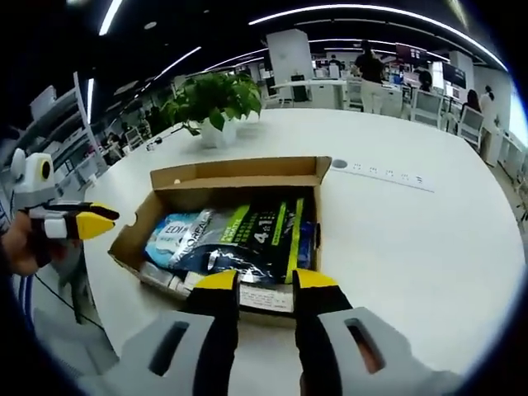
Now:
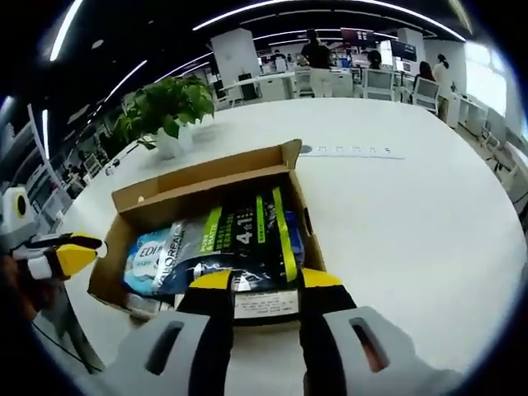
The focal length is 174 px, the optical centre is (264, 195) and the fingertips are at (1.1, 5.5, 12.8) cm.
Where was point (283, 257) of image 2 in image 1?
[288, 262]
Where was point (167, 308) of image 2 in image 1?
[178, 282]
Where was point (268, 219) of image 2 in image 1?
[286, 226]
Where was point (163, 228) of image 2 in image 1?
[193, 212]
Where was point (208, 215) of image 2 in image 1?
[235, 210]
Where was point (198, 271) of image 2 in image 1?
[214, 256]
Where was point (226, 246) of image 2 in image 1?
[243, 240]
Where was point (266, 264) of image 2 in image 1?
[272, 264]
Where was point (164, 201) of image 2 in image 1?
[197, 189]
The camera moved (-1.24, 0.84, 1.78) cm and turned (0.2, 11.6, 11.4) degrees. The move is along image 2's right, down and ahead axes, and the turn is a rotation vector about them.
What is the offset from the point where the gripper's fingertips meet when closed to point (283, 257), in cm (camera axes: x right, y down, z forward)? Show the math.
Same point in image 1: (288, 262)
Lens distortion: too large to triangulate
Estimated depth ≈ 13.5 cm
Right of the camera ≈ 1.5 cm
Down from the camera ≈ 5.1 cm
From the fingertips = (right, down, depth) − fingertips = (1.5, 5.1, 13.5) − (1.1, 5.5, 12.8) = (0.4, -0.4, 0.7) cm
Between the fingers? maybe
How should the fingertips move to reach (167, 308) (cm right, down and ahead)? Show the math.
Same point in image 1: (178, 282)
Lens distortion: too large to triangulate
Estimated depth ≈ 15.1 cm
Right of the camera ≈ -11.5 cm
Down from the camera ≈ 13.5 cm
From the fingertips = (right, down, depth) − fingertips = (-11.5, 13.5, 15.1) − (1.1, 5.5, 12.8) = (-12.6, 8.0, 2.3) cm
Between the fingers? no
